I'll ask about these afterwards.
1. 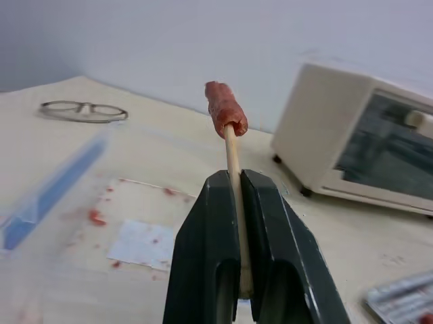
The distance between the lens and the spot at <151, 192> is 12.1 in.
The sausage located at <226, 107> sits 5.2 in from the camera.
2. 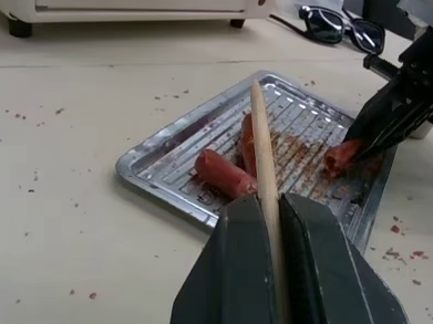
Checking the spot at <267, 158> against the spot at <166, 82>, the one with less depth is the spot at <267, 158>.
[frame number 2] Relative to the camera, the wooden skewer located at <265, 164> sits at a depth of 4.6 in.
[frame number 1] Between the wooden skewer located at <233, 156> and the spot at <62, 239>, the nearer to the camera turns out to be the wooden skewer located at <233, 156>.
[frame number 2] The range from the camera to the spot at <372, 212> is 11.0 in.
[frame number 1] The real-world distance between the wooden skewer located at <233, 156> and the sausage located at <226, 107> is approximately 1.4 in.
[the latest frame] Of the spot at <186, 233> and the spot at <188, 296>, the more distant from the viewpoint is the spot at <186, 233>.
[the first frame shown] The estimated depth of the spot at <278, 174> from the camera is 18.3 in.
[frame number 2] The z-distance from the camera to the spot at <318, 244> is 2.8 in.
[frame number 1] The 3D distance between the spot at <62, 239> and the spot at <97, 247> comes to 1.1 in.
